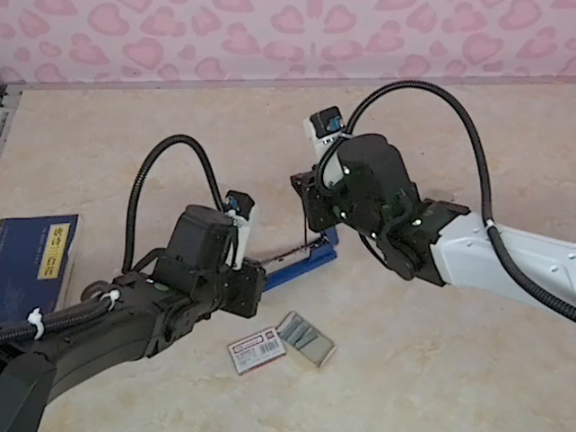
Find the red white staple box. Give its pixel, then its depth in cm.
(249, 353), 89.9 cm
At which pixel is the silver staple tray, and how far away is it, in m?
(294, 328), 0.927 m
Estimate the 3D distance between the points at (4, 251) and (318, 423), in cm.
51.8
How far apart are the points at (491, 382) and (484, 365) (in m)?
0.023
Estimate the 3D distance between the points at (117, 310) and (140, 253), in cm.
12.6
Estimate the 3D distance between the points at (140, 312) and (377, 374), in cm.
40.5
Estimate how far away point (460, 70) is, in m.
1.252
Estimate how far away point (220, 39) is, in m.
1.188
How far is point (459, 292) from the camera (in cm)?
96.7
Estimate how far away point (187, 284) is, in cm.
71.4
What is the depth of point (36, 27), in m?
1.155
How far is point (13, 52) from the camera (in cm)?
120.0
